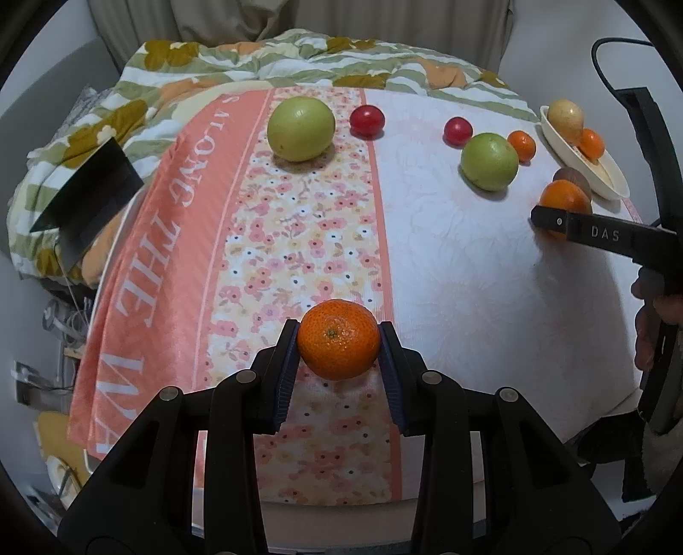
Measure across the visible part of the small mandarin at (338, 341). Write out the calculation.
Actual size ≈ 3.4 cm
Opposite edges: (330, 299), (346, 379)
Size in pixels = √((346 − 330)² + (379 − 299)²) = 82 px
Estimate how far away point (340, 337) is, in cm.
9.6
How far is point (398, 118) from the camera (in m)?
0.248
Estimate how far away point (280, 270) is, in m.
0.160
